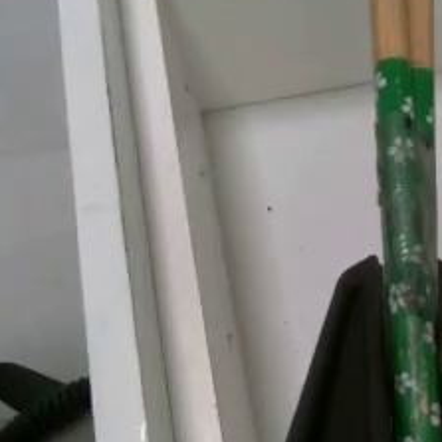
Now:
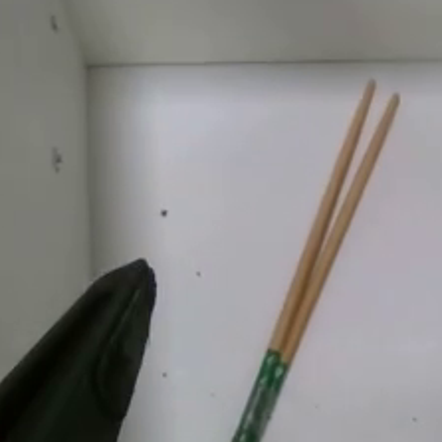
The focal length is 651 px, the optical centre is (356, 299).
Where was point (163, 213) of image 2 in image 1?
[269, 208]
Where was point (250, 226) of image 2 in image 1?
[333, 211]
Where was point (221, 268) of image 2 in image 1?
[315, 243]
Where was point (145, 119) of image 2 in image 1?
[248, 145]
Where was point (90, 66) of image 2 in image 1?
[204, 112]
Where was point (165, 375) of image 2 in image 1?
[286, 321]
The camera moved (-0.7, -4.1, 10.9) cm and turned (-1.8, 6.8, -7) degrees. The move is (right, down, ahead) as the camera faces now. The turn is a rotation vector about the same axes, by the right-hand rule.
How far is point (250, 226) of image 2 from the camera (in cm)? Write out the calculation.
Match in image 1: (333, 211)
Lens distortion: small
Corrected for the turn = (333, 211) rotated by (1.8, -6.8, 7) degrees = (267, 182)
Shift in y = 182 - 226 = -44 px
Pixels from centre = 182 - 299 = -117 px
Depth = (focal length * move down - pixels from centre * move ahead) / shift = (651 * (-4.1) - (-117) * 10.9) / (-44) = (-2669.1 - (-1275.3)) / (-44) = -1393.8 / (-44) = 31.7 cm
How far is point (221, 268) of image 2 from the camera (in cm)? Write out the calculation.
Match in image 1: (315, 243)
Lens distortion: small
Corrected for the turn = (315, 243) rotated by (1.8, -6.8, 7) degrees = (245, 212)
Shift in y = 212 - 268 = -56 px
Pixels from centre = 212 - 299 = -87 px
Depth = (focal length * move down - pixels from centre * move ahead) / shift = (651 * (-4.1) - (-87) * 10.9) / (-56) = (-2669.1 - (-948.3)) / (-56) = -1720.8 / (-56) = 30.7 cm
